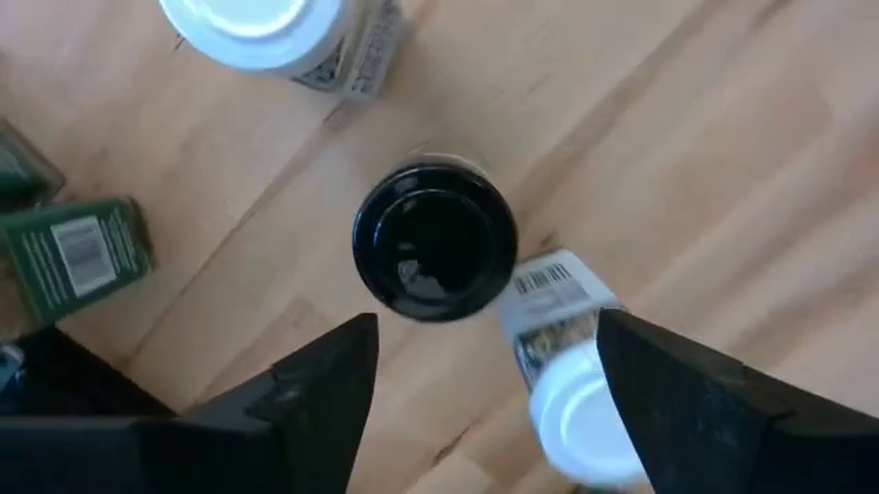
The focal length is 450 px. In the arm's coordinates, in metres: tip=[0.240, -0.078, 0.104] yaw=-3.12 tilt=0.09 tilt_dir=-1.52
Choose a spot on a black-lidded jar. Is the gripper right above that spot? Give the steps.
Black-lidded jar: at (436, 243)
Spot straight below the gripper: (479, 306)
Offset right in the image ≈ -0.012 m
Offset up in the image ≈ 0.019 m
Image right, in the arm's axes = (cos(yaw), sin(yaw)) = (cos(-3.12), sin(-3.12)) = (-1.000, -0.022)
Image up, in the arm's axes = (-sin(yaw), cos(yaw)) = (0.022, -1.000)
Move = offset right · image right + offset up · image up = -0.012 · (-1.000, -0.022) + 0.019 · (0.022, -1.000) = (0.012, -0.019) m
Target = tip + move = (0.240, -0.078) + (0.012, -0.019) = (0.252, -0.097) m
Length of the move = √(0.012² + (-0.019)²) = 0.022 m
Lined up (within 0.02 m)? 0.022 ≥ 0.02, so no
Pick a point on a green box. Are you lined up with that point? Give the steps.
Green box: at (76, 254)
Spot straight below the gripper: (479, 306)
Offset right in the image ≈ -0.164 m
Offset up in the image ≈ 0.000 m
Image right, in the arm's axes = (cos(yaw), sin(yaw)) = (cos(-3.12), sin(-3.12)) = (-1.000, -0.022)
Image up, in the arm's axes = (-sin(yaw), cos(yaw)) = (0.022, -1.000)
Move = offset right · image right + offset up · image up = -0.164 · (-1.000, -0.022) + 0.000 · (0.022, -1.000) = (0.164, 0.004) m
Target = tip + move = (0.240, -0.078) + (0.164, 0.004) = (0.404, -0.074) m
Length of the move = √(0.164² + 0.004²) = 0.164 m
Lined up (within 0.02 m)? 0.164 ≥ 0.02, so no
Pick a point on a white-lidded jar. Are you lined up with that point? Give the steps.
White-lidded jar: at (584, 400)
Spot straight below the gripper: (479, 306)
Offset right in the image ≈ 0.030 m
Offset up in the image ≈ -0.027 m
Image right, in the arm's axes = (cos(yaw), sin(yaw)) = (cos(-3.12), sin(-3.12)) = (-1.000, -0.022)
Image up, in the arm's axes = (-sin(yaw), cos(yaw)) = (0.022, -1.000)
Move = offset right · image right + offset up · image up = 0.030 · (-1.000, -0.022) + (-0.027) · (0.022, -1.000) = (-0.031, 0.026) m
Target = tip + move = (0.240, -0.078) + (-0.031, 0.026) = (0.209, -0.052) m
Length of the move = √((-0.031)² + 0.026²) = 0.040 m
Lined up (within 0.02 m)? 0.040 ≥ 0.02, so no
